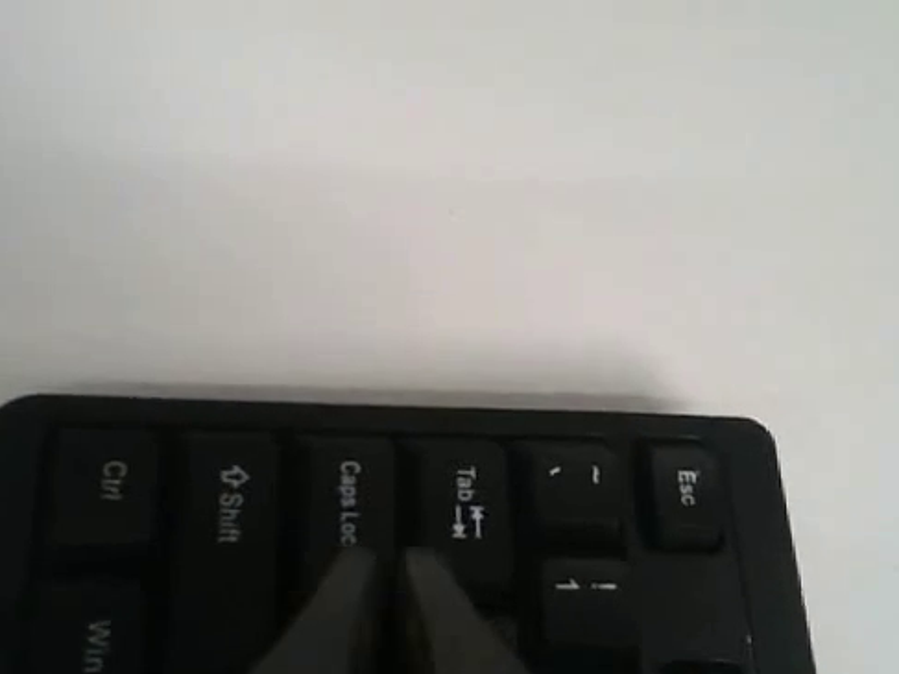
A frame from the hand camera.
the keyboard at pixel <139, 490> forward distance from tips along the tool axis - 31 mm
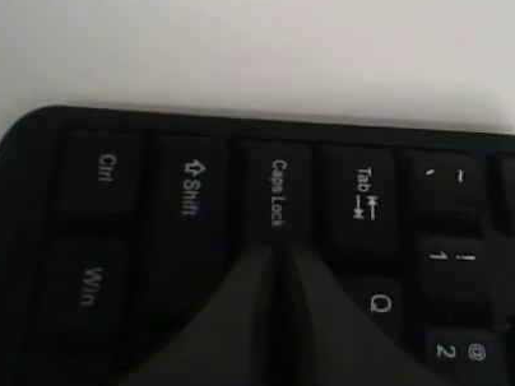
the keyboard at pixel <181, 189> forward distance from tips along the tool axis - 24 mm
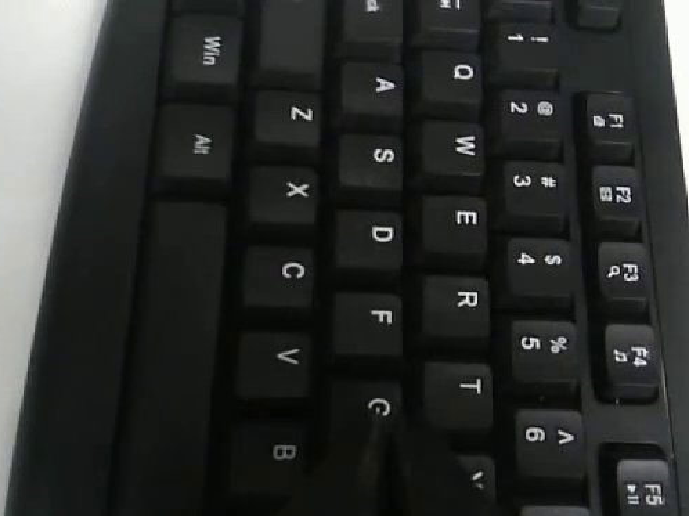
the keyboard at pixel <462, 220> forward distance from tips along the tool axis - 49 mm
